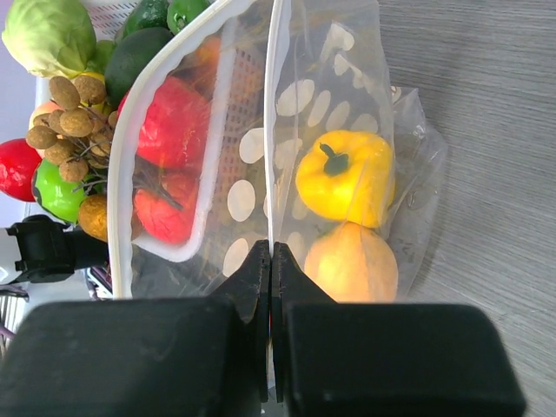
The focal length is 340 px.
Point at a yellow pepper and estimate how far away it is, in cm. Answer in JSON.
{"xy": [342, 177], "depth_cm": 25.7}
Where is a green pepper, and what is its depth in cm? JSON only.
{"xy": [176, 15], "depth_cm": 22.4}
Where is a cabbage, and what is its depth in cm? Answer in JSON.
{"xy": [49, 36], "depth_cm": 35.8}
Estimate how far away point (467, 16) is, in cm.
28.2
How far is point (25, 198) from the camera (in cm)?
41.6
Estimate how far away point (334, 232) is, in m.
0.266
